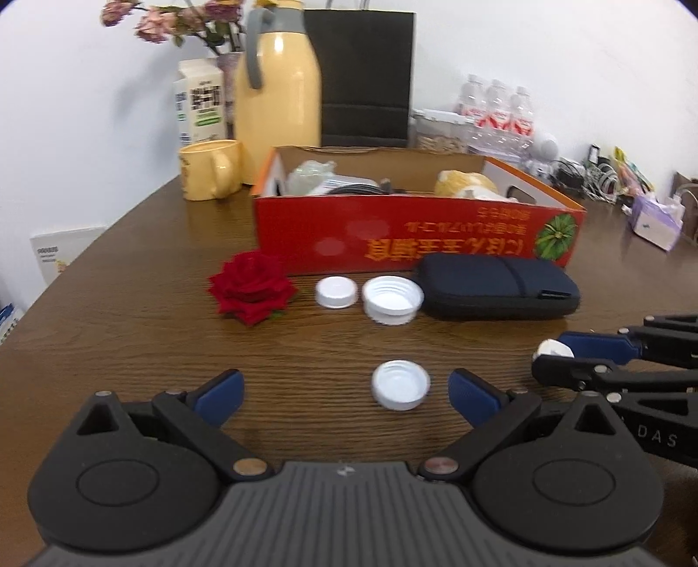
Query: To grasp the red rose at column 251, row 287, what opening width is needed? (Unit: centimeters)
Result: 5.5 centimeters
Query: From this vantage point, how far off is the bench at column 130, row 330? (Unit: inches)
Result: 8.1 inches
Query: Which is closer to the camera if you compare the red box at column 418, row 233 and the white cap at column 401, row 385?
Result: the white cap
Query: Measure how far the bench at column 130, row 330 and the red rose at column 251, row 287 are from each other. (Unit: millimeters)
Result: 106 millimeters
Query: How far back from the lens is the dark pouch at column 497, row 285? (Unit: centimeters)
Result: 21.9 centimeters
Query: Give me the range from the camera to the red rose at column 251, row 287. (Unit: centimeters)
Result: 20.9 centimeters
